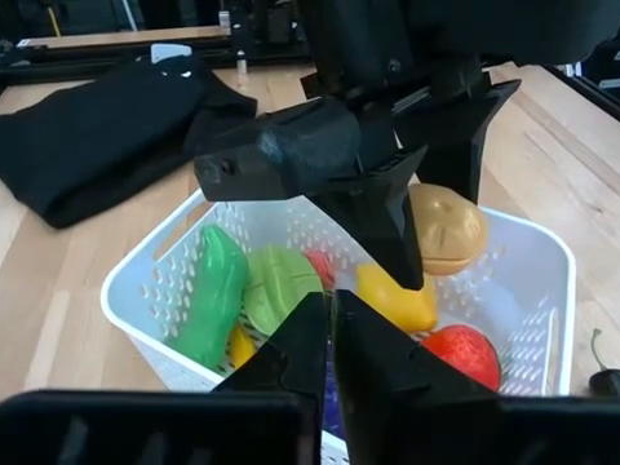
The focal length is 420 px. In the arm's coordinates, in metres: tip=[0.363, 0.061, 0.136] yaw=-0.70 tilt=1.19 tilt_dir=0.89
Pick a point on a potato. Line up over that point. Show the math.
Potato: at (450, 231)
Going straight down, the gripper lands: below the picture
Offset right in the picture ≈ 0.056 m
Offset up in the picture ≈ 0.067 m
Picture right, in the arm's axes = (cos(yaw), sin(yaw)) = (cos(-0.70), sin(-0.70)) = (0.765, -0.644)
Picture up, in the arm's axes = (-sin(yaw), cos(yaw)) = (0.644, 0.765)
Move = offset right × picture right + offset up × picture up = 0.056 × (0.765, -0.644) + 0.067 × (0.644, 0.765) = (0.086, 0.015) m
Goal = tip + move = (0.363, 0.061) + (0.086, 0.015) = (0.449, 0.076) m
Distance to move = √(0.086² + 0.015²) = 0.087 m
Lined up already (within 0.02 m)? 0.087 ≥ 0.02, so no
